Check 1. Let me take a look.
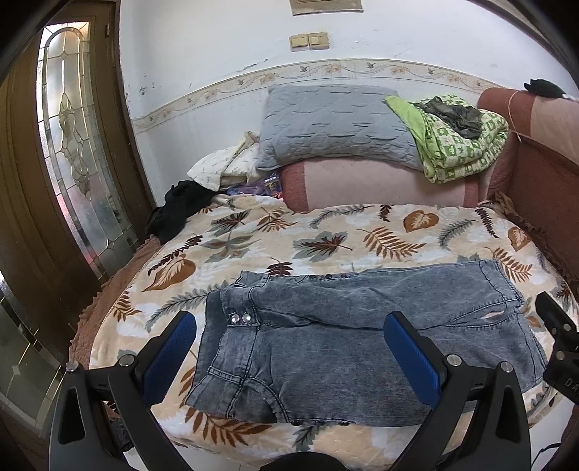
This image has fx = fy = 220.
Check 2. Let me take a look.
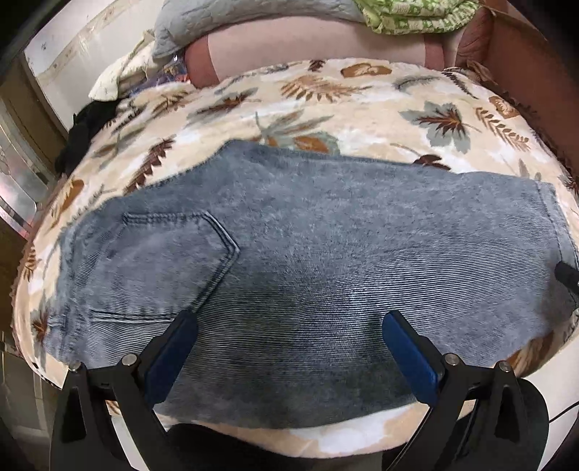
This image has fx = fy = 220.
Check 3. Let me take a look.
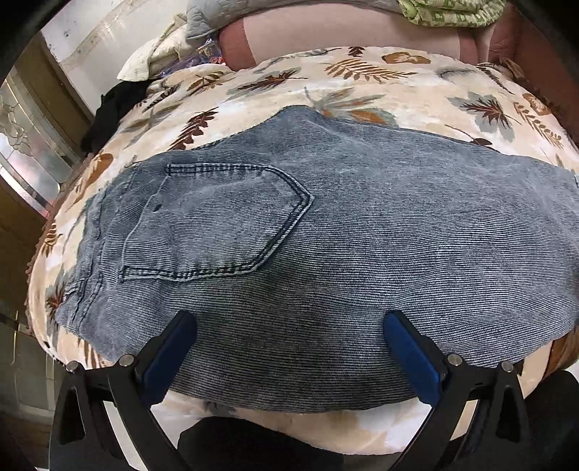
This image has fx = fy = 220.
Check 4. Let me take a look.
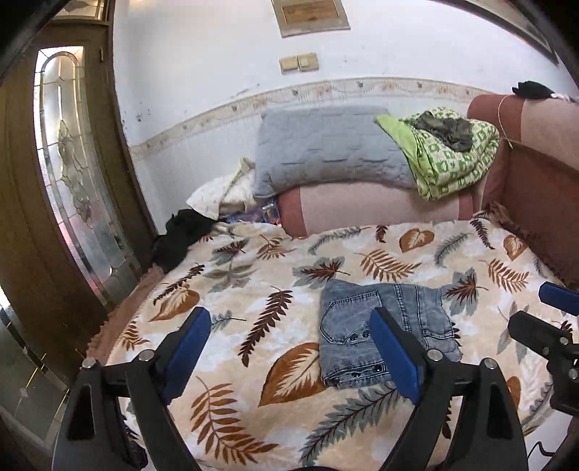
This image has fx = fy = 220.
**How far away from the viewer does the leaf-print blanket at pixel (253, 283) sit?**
The leaf-print blanket at pixel (253, 283) sits about 59.3 cm away.

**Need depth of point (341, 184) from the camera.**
75.5 cm, roughly.

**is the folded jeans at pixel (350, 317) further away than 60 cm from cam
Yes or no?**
no

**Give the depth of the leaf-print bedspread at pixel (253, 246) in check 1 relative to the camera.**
Maybe 60.6 cm.

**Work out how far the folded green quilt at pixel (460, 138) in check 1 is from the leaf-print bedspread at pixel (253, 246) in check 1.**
Approximately 75.5 cm.

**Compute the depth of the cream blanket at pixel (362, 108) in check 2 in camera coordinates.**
Estimated at 26.5 cm.

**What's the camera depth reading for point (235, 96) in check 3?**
Maybe 30.9 cm.

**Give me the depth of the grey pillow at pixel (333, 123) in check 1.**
I'd say 65.7 cm.

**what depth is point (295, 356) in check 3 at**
9.2 cm from the camera.

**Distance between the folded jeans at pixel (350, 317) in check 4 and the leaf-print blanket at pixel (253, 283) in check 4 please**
Best guess: 29.3 cm.

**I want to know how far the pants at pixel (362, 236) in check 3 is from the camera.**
About 11.8 cm.

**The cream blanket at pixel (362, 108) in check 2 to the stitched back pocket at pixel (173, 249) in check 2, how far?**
I'd say 30.4 cm.

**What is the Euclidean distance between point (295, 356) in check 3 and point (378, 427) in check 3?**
approx 7.5 cm

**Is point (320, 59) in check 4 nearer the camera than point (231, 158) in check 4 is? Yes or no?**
yes

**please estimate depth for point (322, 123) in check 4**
75.1 cm, roughly.

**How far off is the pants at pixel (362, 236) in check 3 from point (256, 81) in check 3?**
It's about 39.3 cm.

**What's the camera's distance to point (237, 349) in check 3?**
9.5 cm from the camera.

